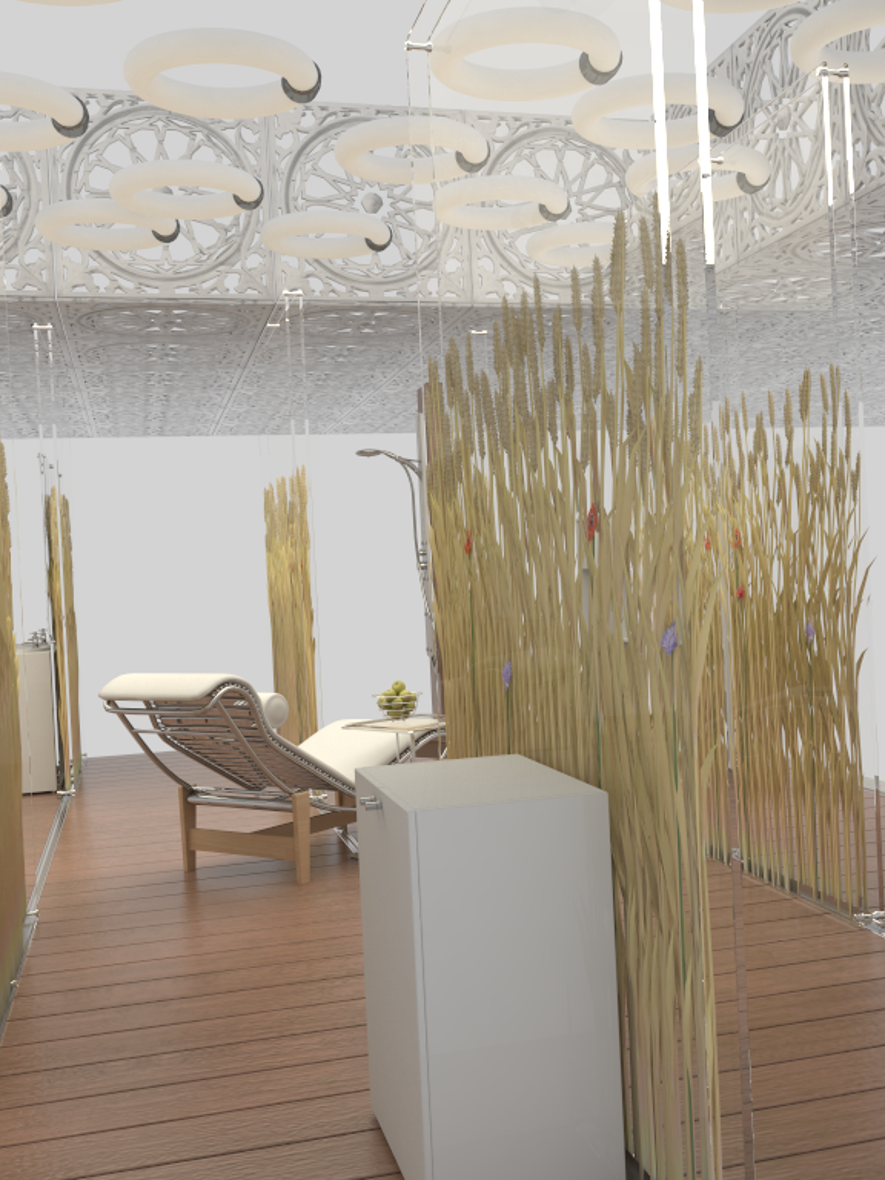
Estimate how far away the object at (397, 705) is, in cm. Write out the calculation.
Opposite edges: (376, 702), (417, 702)
Real size ~ 16.4 cm
Size in pixels = 417 - 376 = 41 px
Focal length ~ 1360 px
Distance = focal length * real size / size in pixels = 1360 * 16.4 / 41 = 544.0 cm
